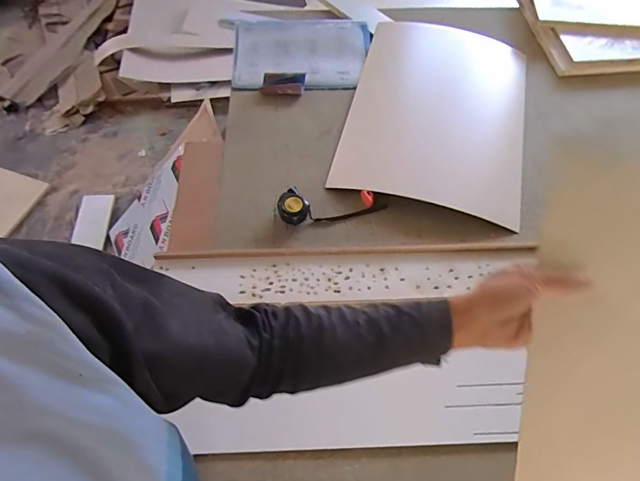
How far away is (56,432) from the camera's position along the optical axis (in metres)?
0.217

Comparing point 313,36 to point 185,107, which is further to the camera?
point 185,107

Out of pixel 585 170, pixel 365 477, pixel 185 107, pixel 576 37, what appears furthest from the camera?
pixel 185 107

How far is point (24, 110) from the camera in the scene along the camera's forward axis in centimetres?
202.5

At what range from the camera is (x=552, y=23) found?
99.3 centimetres

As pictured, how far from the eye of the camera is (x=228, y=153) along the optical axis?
0.867 meters

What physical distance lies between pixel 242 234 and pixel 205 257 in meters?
0.096

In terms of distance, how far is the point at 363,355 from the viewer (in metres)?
0.408

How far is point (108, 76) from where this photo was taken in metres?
2.130

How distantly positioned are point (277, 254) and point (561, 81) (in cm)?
82.6

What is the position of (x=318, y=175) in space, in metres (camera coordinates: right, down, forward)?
(-0.003, -0.136, 0.839)

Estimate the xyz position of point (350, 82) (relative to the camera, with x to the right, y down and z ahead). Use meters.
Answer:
(0.073, -0.376, 0.953)

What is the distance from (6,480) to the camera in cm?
19.7

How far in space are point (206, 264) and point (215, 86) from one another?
5.032 ft

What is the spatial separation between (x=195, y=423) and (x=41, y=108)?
221.5 centimetres

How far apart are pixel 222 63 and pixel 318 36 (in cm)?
127.8

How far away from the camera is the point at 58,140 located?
1.925 meters

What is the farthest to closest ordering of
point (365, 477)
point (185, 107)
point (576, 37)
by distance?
point (185, 107), point (576, 37), point (365, 477)

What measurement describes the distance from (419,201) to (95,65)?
208.4 centimetres

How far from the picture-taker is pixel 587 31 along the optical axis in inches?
39.49

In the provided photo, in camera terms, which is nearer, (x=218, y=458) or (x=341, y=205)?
(x=218, y=458)

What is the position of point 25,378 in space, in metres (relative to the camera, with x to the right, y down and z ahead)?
(-0.147, 0.069, 0.199)

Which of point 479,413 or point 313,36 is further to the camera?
point 313,36
